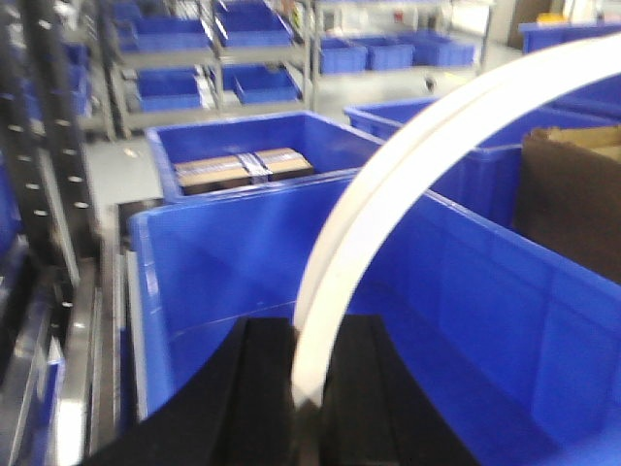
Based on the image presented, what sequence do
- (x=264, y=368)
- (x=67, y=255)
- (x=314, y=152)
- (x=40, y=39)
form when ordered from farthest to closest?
(x=314, y=152), (x=67, y=255), (x=40, y=39), (x=264, y=368)

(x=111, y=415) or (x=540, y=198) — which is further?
(x=540, y=198)

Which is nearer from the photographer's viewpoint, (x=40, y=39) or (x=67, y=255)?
(x=40, y=39)

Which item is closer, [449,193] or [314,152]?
[449,193]

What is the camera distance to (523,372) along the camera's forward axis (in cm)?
44.8

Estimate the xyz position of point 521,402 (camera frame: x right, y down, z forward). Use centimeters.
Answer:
(20.8, 17.9, 45.4)

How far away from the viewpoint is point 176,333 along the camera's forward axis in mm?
589

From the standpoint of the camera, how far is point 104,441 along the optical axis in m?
0.457

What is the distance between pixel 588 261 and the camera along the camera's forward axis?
0.626 meters

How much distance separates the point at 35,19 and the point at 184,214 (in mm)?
366

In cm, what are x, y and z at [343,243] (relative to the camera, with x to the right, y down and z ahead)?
(1.0, 0.7, 10.7)

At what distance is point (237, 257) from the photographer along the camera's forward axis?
0.596m

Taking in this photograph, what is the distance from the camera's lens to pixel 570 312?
390 millimetres

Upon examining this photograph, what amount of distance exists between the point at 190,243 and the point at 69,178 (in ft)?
1.099

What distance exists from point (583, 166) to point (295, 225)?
0.380m

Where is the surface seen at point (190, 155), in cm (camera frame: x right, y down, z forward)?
(-22.6, -11.8, 99.9)

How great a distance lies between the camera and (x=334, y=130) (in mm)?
921

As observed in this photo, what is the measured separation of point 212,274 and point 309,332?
1.659 feet

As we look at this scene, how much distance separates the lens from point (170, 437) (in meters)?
0.072

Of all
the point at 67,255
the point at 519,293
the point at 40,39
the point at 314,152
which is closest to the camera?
the point at 519,293

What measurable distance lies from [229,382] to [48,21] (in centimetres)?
74.4

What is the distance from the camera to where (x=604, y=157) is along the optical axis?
0.592m

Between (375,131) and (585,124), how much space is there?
40.8cm
